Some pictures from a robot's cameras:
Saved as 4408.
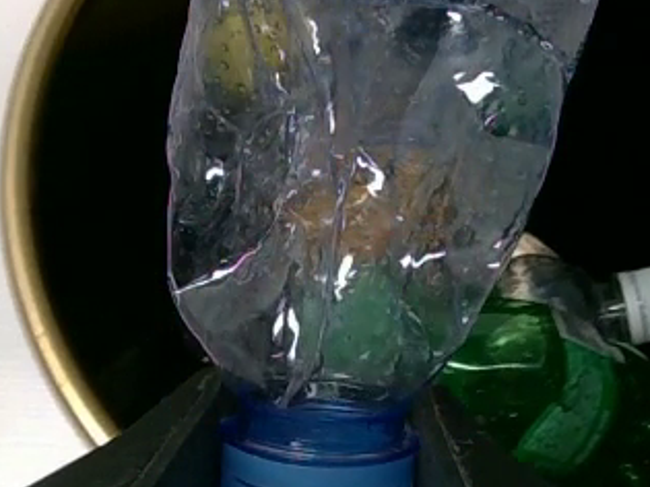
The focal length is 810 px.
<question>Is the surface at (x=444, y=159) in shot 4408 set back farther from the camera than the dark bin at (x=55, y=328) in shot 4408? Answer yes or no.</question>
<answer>No.</answer>
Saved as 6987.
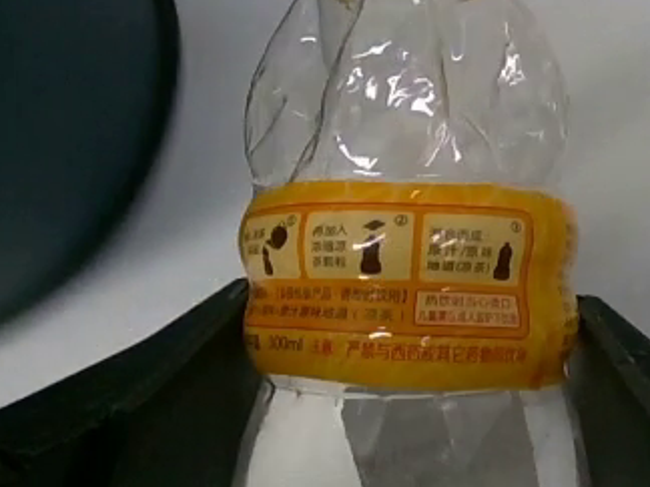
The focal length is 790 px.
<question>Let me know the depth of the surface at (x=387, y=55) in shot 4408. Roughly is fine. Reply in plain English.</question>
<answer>Depth: 126 millimeters.</answer>
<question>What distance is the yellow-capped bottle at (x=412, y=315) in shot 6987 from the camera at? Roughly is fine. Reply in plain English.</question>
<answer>The yellow-capped bottle at (x=412, y=315) in shot 6987 sits about 114 millimeters away.</answer>
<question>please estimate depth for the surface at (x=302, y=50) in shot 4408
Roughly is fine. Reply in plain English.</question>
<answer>Roughly 126 millimeters from the viewpoint.</answer>
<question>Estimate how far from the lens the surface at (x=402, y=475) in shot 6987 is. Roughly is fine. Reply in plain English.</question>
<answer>Close to 119 millimeters.</answer>
